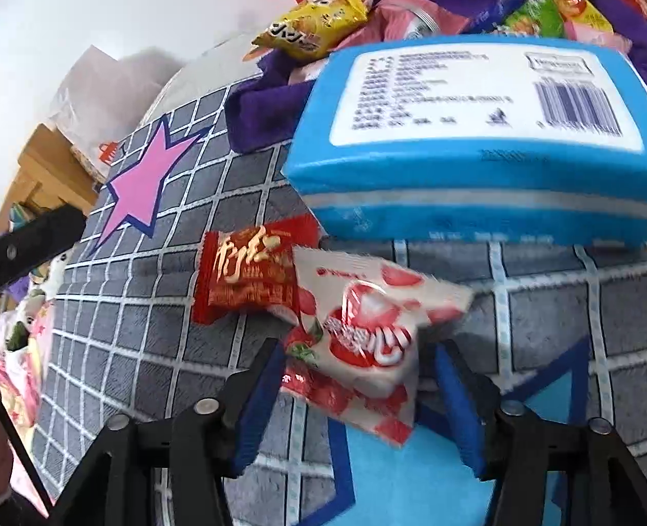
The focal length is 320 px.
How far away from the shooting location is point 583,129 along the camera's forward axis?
0.069m

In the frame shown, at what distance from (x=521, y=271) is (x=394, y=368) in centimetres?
6.8

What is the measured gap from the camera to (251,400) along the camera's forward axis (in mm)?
83

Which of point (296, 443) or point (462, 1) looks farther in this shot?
point (462, 1)

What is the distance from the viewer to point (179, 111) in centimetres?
31.8

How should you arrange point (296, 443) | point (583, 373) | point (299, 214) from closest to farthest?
point (583, 373) < point (296, 443) < point (299, 214)

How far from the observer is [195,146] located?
0.267 metres

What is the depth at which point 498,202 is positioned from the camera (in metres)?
0.099

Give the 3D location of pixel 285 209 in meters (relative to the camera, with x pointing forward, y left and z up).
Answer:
(0.182, 0.023, 0.031)

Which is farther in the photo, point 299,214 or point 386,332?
point 299,214

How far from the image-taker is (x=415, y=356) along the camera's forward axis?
0.338 ft

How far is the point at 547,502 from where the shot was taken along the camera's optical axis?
0.227ft

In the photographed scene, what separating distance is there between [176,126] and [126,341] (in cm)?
23.9

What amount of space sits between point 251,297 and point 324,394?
5.6 centimetres

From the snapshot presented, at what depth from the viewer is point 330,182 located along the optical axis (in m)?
0.114

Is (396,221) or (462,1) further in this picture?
(462,1)

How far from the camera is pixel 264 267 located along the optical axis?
14.5 cm

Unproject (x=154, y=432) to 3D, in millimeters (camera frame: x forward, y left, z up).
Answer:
(71, 49, -47)

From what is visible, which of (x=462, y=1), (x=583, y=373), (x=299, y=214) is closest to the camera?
(x=583, y=373)

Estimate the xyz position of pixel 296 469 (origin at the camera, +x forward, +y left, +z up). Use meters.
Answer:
(0.114, 0.014, -0.087)

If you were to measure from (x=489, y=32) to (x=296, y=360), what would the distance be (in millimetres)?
242

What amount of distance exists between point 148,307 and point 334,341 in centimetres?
15.5

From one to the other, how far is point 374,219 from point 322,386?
0.071 meters
